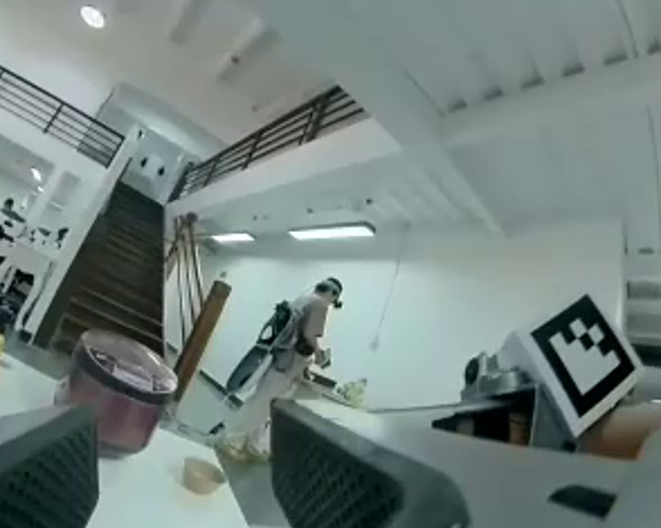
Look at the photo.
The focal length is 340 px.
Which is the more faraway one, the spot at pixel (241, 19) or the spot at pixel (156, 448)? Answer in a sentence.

The spot at pixel (241, 19) is more distant.

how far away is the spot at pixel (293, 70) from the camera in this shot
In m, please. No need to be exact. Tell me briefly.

Roughly 6.4 m.

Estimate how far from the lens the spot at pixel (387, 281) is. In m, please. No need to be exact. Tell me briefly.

About 3.6 m.

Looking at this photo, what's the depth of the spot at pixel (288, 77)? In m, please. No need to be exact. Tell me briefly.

Around 6.6 m.

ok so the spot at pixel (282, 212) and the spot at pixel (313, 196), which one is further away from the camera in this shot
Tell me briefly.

The spot at pixel (282, 212).

